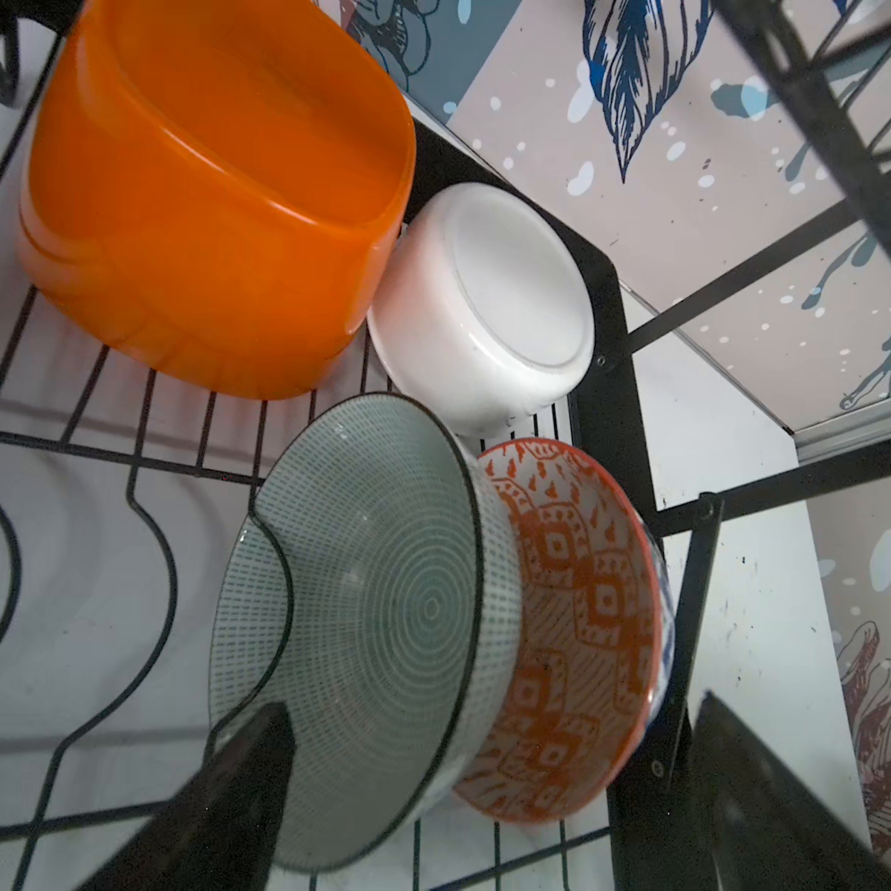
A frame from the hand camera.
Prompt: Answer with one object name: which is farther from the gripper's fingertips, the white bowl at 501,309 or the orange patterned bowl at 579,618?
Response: white bowl

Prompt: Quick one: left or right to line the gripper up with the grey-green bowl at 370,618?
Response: left

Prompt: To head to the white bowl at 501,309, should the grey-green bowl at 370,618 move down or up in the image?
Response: up

